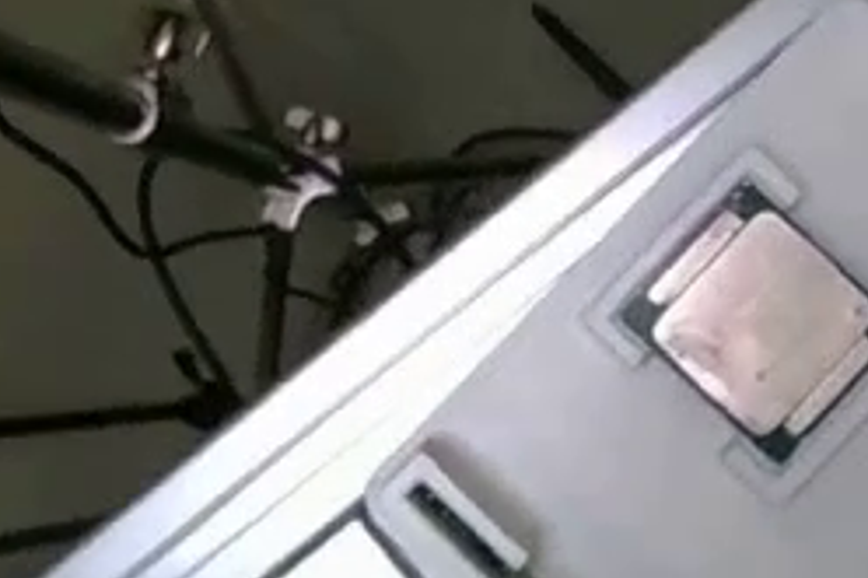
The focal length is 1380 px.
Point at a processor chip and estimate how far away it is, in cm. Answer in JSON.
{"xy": [754, 313], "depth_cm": 32.2}
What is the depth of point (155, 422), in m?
1.171
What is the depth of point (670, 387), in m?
0.335
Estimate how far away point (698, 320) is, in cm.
32.2
